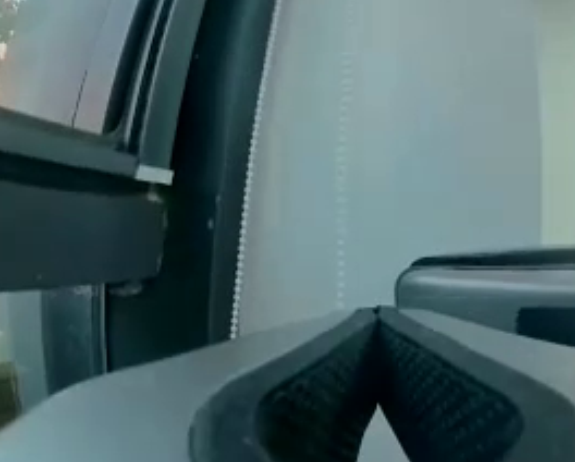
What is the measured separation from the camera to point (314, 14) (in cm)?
24.5

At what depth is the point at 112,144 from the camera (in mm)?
215

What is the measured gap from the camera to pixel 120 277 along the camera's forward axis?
246 millimetres

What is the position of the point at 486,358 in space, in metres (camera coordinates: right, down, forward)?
(0.046, 0.034, 0.071)

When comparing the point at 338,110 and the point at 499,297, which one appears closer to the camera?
the point at 499,297

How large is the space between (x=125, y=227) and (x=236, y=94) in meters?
0.129

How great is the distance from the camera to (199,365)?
85 millimetres

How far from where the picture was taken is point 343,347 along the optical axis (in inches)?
3.77

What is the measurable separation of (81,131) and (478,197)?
0.265 meters

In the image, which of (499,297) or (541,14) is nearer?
(499,297)

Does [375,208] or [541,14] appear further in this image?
[541,14]

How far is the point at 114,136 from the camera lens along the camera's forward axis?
22.8 cm

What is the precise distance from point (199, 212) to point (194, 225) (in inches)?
0.42

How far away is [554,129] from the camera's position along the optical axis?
121.0 cm

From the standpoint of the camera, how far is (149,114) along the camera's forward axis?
22.2 cm

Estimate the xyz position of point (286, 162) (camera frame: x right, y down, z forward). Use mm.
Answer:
(-2, -54, 261)

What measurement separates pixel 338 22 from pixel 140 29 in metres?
0.162

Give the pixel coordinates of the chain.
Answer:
[240,251]
